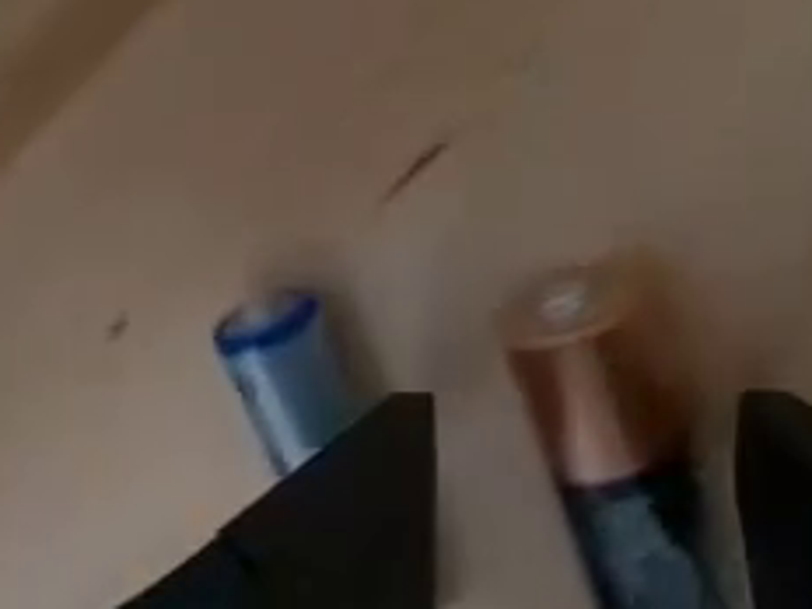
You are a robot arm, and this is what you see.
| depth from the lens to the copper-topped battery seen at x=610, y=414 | 11 centimeters |
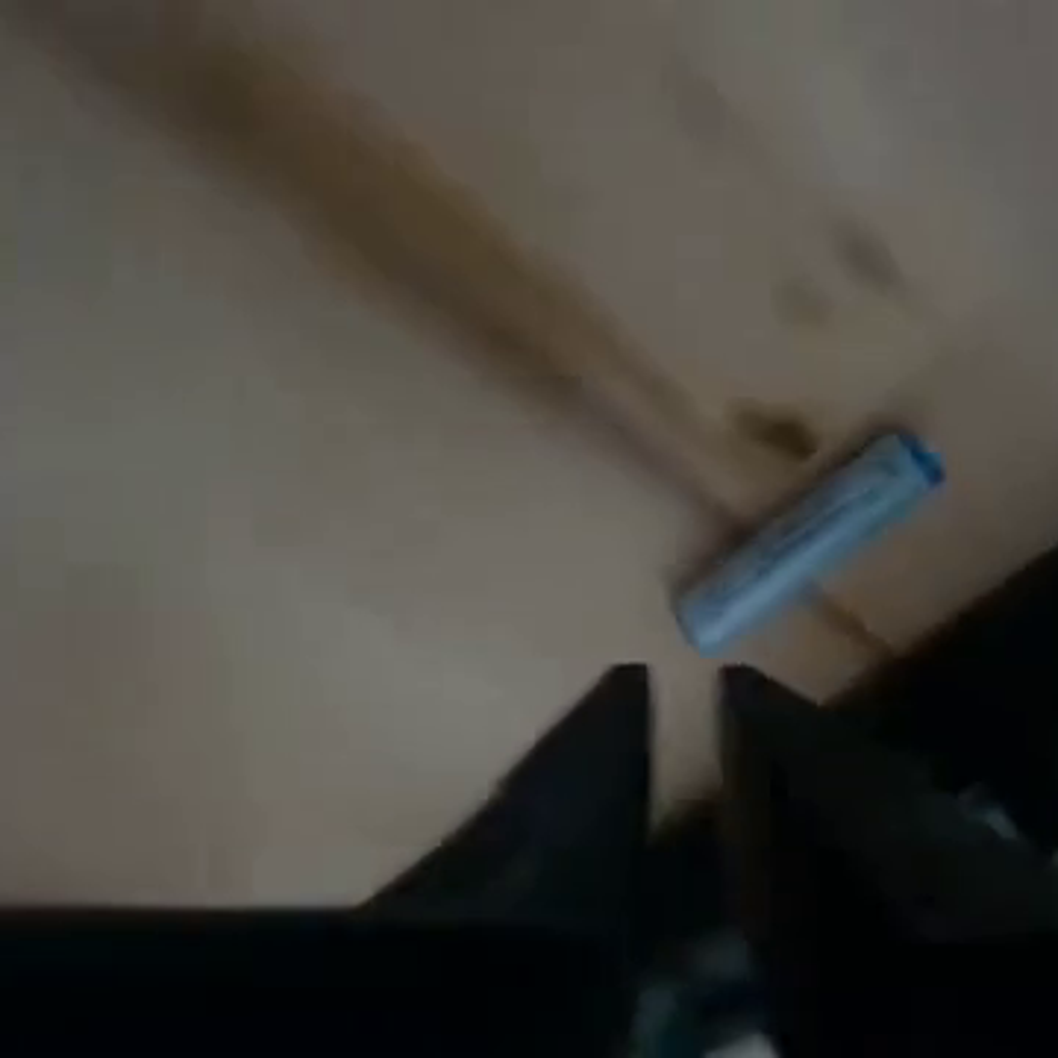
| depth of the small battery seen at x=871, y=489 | 14 centimeters |
